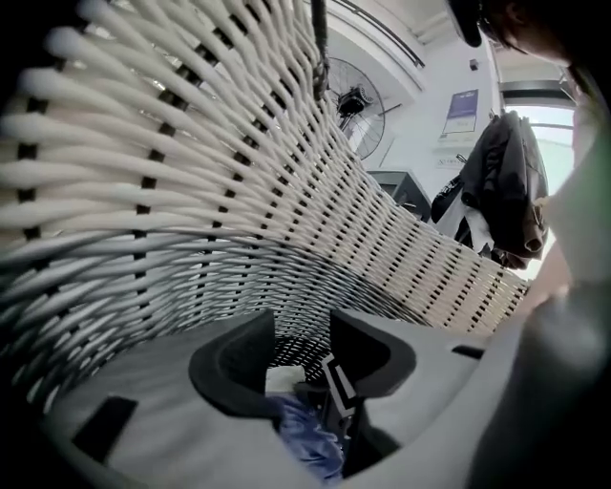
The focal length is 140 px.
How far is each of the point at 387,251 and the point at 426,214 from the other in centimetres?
83.1

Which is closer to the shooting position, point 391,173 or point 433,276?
point 433,276

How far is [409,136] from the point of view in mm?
1129

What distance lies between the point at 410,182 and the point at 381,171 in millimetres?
196

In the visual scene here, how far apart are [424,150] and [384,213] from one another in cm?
141.5

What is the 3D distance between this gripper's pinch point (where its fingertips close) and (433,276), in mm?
221

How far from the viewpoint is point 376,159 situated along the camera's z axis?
1435 mm

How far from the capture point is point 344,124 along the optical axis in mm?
677

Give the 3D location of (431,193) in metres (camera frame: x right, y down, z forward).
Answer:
(0.939, -0.354, 0.816)

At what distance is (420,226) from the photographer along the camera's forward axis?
0.199 meters

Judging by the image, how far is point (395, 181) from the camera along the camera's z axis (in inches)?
25.33

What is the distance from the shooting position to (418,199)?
681mm

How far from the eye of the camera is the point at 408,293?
0.667ft

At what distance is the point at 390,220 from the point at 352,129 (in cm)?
200.5

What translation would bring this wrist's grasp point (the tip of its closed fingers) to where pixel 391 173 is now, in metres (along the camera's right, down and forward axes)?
(0.480, -0.430, 0.567)

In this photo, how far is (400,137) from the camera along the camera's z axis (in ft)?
4.089

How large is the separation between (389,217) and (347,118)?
82.6cm

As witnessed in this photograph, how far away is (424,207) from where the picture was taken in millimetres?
712

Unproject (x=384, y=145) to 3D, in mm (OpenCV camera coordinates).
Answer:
(953, -1132, 1381)

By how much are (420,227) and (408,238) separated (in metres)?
0.028

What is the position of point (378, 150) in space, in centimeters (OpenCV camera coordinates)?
(87.5, -106.2, 140.0)
